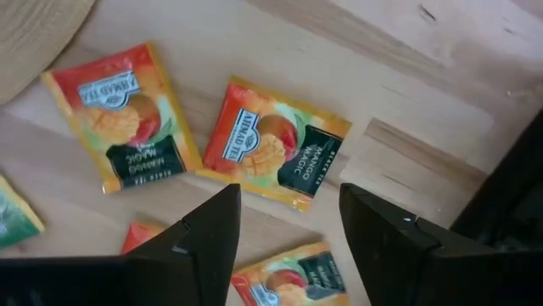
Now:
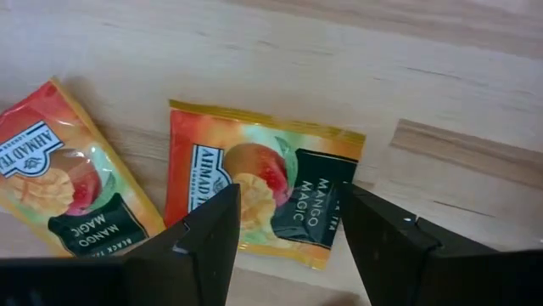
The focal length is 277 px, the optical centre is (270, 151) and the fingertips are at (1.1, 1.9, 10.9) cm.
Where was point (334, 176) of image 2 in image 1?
[326, 146]
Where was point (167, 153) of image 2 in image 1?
[217, 111]
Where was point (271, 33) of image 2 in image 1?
[306, 45]
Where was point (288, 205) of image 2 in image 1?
[292, 162]
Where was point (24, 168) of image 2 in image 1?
[105, 103]
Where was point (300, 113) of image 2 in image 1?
[312, 101]
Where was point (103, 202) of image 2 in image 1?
[158, 140]
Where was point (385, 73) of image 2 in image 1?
[370, 86]
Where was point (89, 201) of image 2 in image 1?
[147, 136]
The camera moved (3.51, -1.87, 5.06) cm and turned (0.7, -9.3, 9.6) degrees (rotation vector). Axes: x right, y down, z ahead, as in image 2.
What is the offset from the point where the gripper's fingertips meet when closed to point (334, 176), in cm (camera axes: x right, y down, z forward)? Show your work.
Match in image 1: (326, 146)
Lens distortion: small
Without the rotation = (326, 146) rotated by (-0.7, 9.3, -9.6) degrees = (373, 136)
Shift in y = 136 - 176 = -40 px
Pixels from centre = 136 - 151 = -15 px
Depth = (focal length × move down - pixels from centre × move ahead) / shift = (277 × (-1.87) - (-15) × 5.06) / (-40) = (-517.99 - (-75.9)) / (-40) = -442.09 / (-40) = 11.1 cm
Right of the camera = (x - centre x) × depth / focal length = (334 - 270) × 11.1 / 277 = 2.6 cm
Down from the camera = (y - centre y) × depth / focal length = (176 - 151) × 11.1 / 277 = 1.0 cm
From the fingertips = (right, down, depth) - fingertips = (2.6, 1.0, 11.1) - (1.1, 1.9, 10.9) = (1.5, -0.9, 0.2) cm
Between the fingers? yes
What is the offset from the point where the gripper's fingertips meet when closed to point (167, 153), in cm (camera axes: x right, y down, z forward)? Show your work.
Match in image 1: (217, 111)
Lens distortion: small
Without the rotation = (217, 111) rotated by (-0.7, 9.3, -9.6) degrees = (257, 121)
Shift in x = 257 - 167 = 90 px
Pixels from centre = 257 - 270 = -13 px
Depth = (focal length × move right - pixels from centre × move ahead) / shift = (277 × 3.51 - (-13) × 5.06) / 90 = (972.27 - (-65.78)) / 90 = 1038.05 / 90 = 11.5 cm
Right of the camera = (x - centre x) × depth / focal length = (167 - 270) × 11.5 / 277 = -4.3 cm
Down from the camera = (y - centre y) × depth / focal length = (153 - 151) × 11.5 / 277 = 0.1 cm
From the fingertips = (right, down, depth) - fingertips = (-4.3, 0.1, 11.5) - (1.1, 1.9, 10.9) = (-5.4, -1.8, 0.6) cm
Between the fingers? no
